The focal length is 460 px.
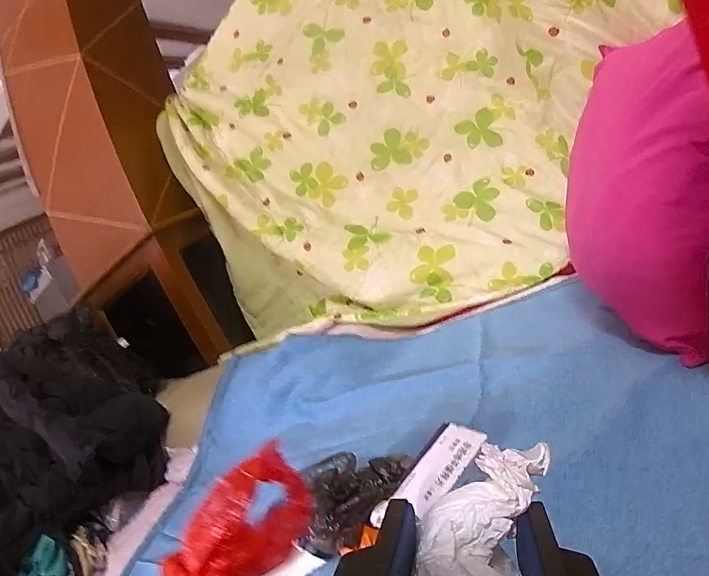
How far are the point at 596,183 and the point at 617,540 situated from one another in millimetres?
380

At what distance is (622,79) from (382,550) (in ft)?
1.769

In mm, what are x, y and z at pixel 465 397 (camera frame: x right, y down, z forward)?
(121, 120, 488)

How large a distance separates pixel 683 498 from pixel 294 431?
53.3cm

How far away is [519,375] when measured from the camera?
0.472 meters

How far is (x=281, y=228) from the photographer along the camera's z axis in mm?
1047

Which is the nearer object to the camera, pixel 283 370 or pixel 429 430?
pixel 429 430

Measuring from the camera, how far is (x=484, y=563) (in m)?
0.091

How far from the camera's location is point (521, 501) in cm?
9.8

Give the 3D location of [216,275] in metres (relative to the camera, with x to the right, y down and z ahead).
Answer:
(-0.382, -0.047, 1.246)

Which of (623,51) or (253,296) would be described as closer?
(623,51)

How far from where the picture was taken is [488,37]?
0.868 m

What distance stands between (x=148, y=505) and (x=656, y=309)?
83.5 centimetres

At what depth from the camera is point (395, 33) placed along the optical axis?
0.958 metres

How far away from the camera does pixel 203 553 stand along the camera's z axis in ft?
0.597

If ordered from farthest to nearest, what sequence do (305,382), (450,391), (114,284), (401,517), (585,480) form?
(114,284) → (305,382) → (450,391) → (585,480) → (401,517)

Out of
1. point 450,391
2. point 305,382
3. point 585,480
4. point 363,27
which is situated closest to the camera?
point 585,480

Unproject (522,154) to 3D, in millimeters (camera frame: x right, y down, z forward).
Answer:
(330, -290, 894)

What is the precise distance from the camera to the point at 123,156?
1074mm

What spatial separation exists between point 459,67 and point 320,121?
33.9 centimetres

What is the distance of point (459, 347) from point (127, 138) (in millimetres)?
1032

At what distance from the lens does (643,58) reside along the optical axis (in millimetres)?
389

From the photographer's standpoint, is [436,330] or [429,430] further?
[436,330]
